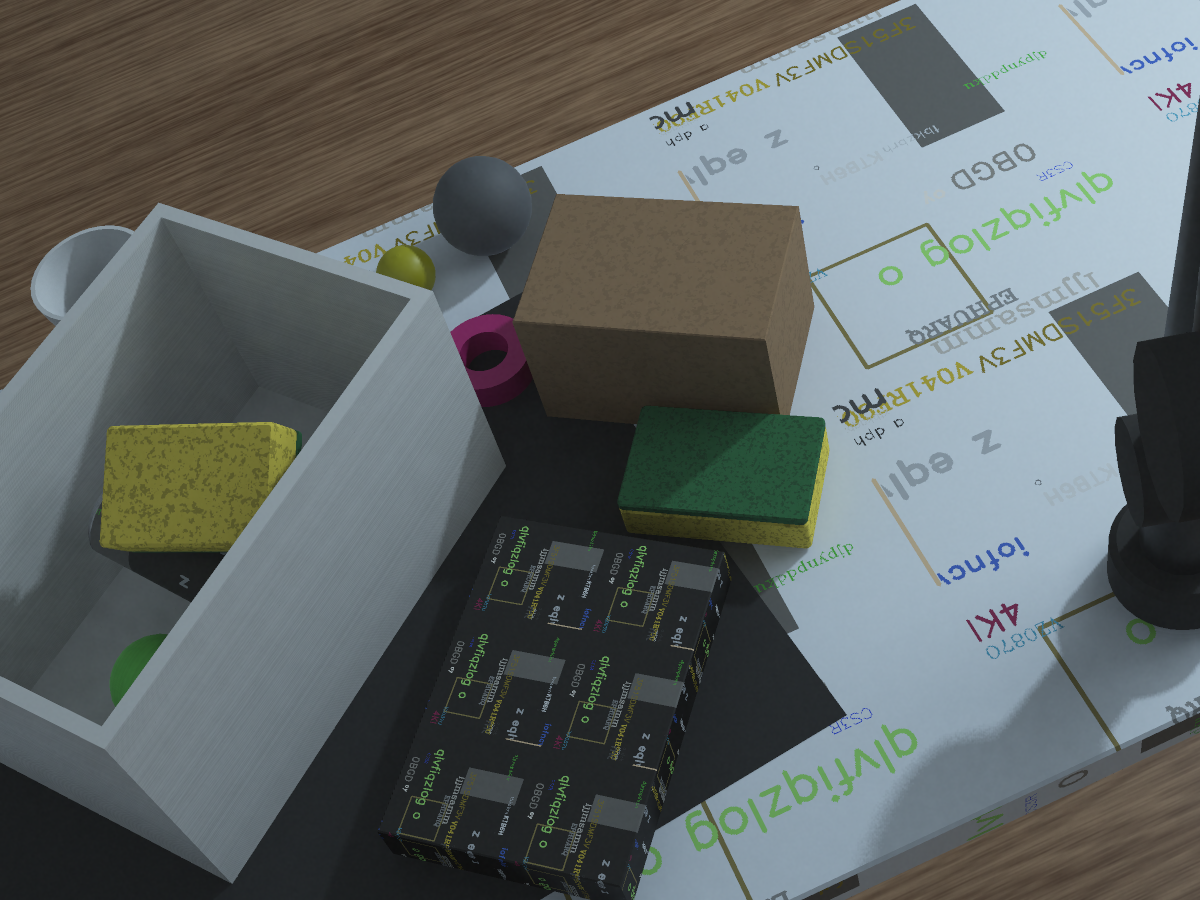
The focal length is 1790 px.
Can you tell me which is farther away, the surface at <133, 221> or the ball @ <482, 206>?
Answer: Farther: the surface at <133, 221>
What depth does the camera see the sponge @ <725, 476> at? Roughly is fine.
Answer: Approximately 104 cm.
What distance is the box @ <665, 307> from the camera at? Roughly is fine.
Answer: Approximately 104 cm.
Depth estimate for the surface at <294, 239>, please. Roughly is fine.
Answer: Depth: 224 cm.
